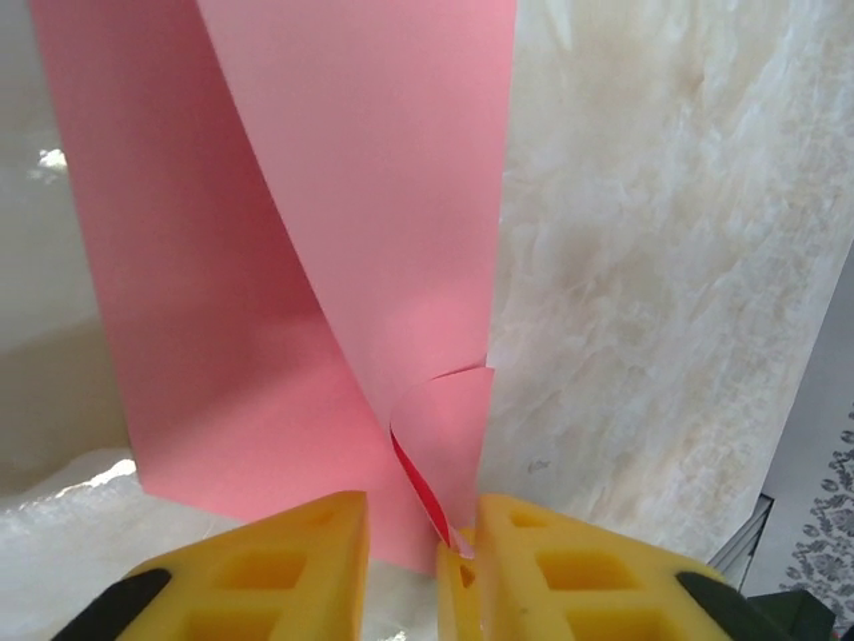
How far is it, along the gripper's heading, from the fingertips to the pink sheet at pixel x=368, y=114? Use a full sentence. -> Measured along the approach axis, the fingertips are short of the pink sheet by 44 mm.
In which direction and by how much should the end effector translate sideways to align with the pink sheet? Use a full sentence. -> The side offset from the fingertips to the pink sheet works out to 11 mm left.
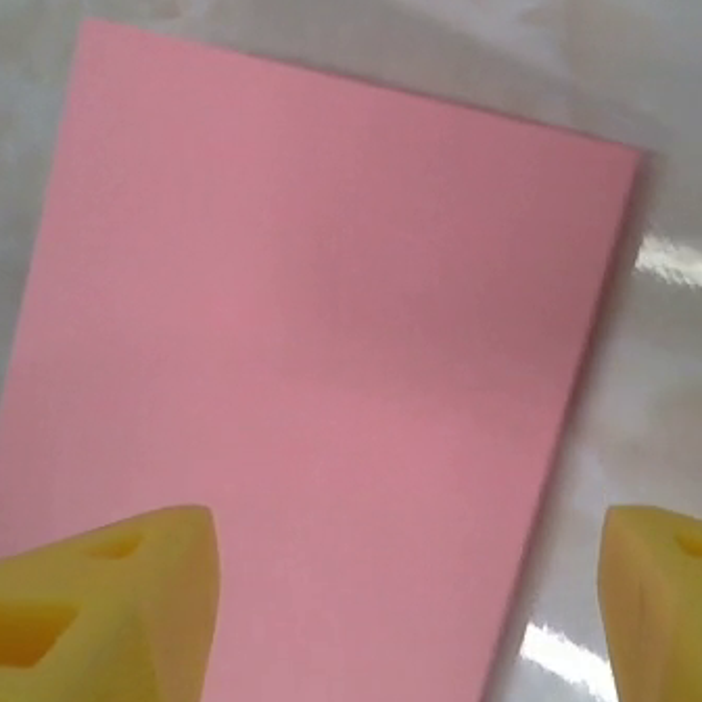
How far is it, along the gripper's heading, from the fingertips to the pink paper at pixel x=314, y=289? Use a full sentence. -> Measured along the approach axis, the fingertips are short of the pink paper by 65 mm.
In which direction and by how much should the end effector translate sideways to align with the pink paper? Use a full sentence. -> The side offset from the fingertips to the pink paper works out to 17 mm left.
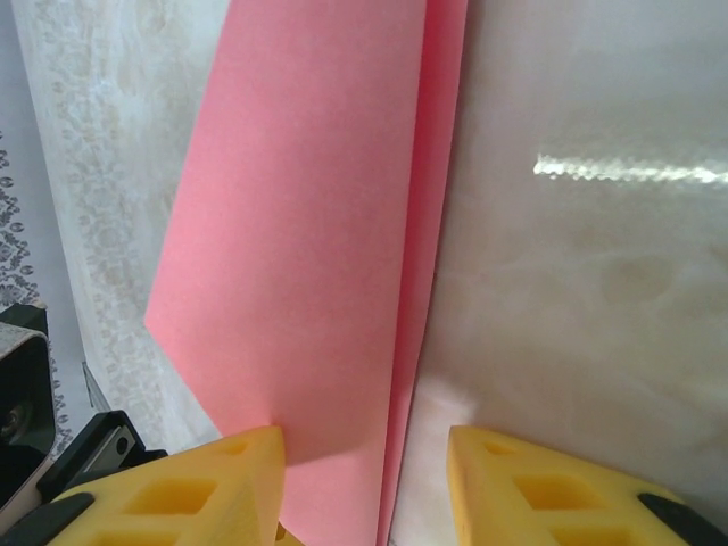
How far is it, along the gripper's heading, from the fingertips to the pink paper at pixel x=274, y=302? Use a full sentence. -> Measured along the approach axis, the fingertips are short of the pink paper at pixel x=274, y=302 by 22 mm.
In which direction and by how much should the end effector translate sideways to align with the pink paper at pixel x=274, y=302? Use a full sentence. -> The side offset from the fingertips to the pink paper at pixel x=274, y=302 works out to 21 mm left.
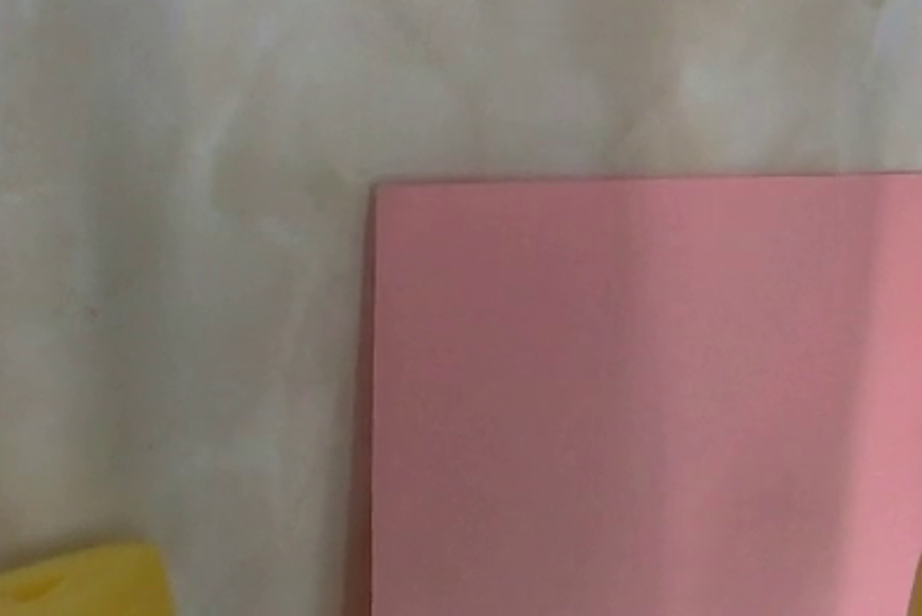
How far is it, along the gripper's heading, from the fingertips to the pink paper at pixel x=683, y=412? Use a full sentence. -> Measured along the approach axis, the fingertips are short of the pink paper by 46 mm.
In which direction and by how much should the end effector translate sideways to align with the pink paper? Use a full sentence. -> The side offset from the fingertips to the pink paper works out to 22 mm right.
